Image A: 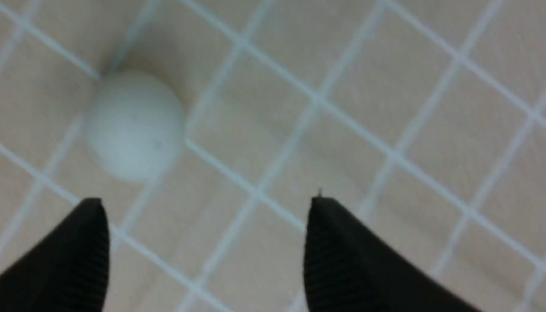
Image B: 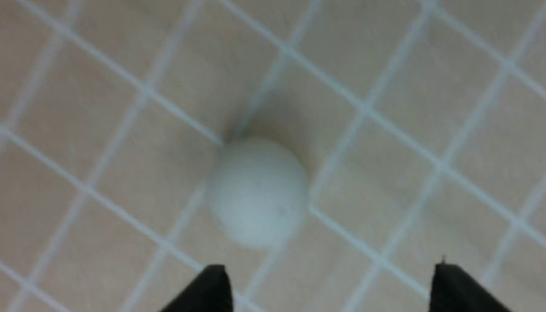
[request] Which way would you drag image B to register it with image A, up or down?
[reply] Up.
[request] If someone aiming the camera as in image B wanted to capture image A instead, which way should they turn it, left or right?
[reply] Right.
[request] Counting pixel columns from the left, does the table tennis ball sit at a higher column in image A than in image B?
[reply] No.
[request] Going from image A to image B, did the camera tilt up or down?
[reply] Up.
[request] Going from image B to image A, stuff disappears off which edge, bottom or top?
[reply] Top.
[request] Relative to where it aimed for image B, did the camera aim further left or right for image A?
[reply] Right.
